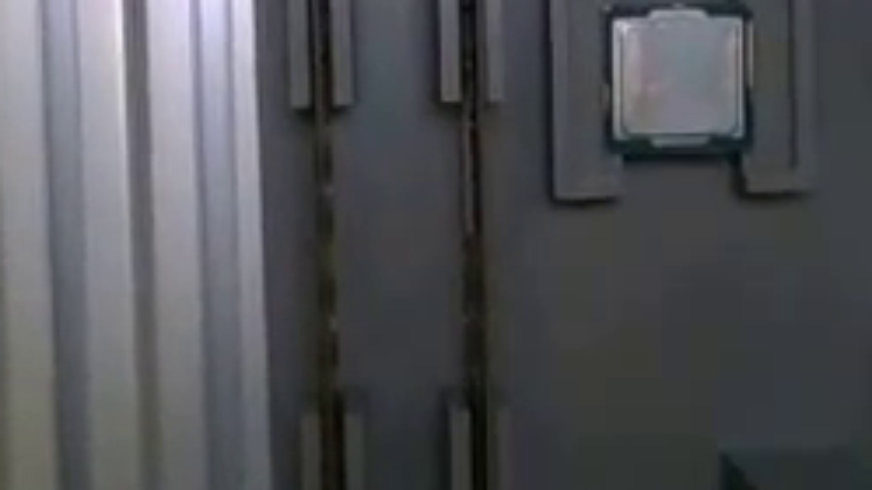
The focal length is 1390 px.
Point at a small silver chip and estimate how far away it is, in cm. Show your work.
Location: (681, 61)
Endpoints: (679, 8), (679, 148)
Span in the image = 148 - 8 = 140 px
Physical span ≈ 3.4 cm
Depth = focal length × physical span / span in the image = 1390 × 3.4 / 140 = 33.8 cm
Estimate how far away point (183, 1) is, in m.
0.355
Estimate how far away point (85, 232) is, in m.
0.358
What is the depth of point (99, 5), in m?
0.355
